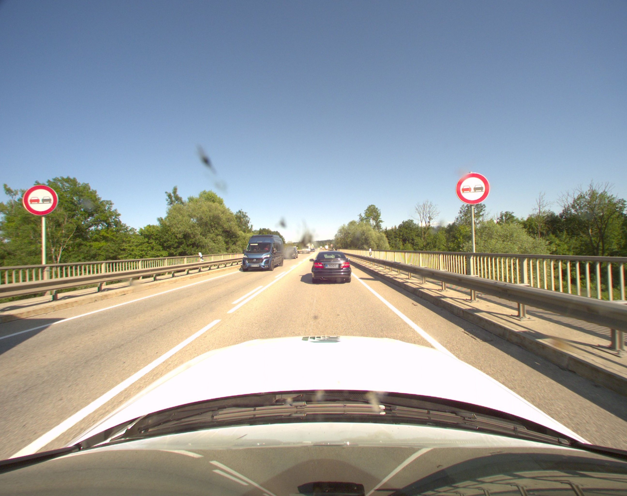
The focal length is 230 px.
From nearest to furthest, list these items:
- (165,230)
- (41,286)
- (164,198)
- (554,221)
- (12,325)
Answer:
(12,325), (41,286), (165,230), (164,198), (554,221)

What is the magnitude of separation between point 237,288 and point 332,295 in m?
4.09

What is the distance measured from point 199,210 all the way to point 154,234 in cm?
780

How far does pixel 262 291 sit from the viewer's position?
8.26 m

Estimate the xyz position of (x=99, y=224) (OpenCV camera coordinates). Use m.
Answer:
(-44.58, -4.39, 47.83)

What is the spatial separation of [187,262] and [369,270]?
11.8 meters

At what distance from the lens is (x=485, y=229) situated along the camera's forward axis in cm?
2711

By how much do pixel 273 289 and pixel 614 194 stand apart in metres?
91.2

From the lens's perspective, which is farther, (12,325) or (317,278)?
(317,278)

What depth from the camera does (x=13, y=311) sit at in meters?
5.60

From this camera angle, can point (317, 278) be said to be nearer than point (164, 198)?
Yes

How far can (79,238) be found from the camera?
49786 mm

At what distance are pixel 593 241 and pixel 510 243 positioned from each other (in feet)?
119

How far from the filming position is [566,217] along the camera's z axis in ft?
215

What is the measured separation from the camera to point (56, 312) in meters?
6.11

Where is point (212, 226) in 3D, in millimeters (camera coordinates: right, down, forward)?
(-19412, -3725, 43143)

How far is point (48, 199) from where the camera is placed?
7.63 metres

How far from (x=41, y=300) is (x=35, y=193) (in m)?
3.52

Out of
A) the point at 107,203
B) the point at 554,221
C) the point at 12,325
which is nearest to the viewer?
the point at 12,325

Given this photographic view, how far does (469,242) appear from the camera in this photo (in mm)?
25841

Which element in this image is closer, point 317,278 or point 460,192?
point 460,192

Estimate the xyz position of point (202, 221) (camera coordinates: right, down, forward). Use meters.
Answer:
(-21.95, -4.63, 44.73)

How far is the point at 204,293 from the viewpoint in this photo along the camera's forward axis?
8178 mm
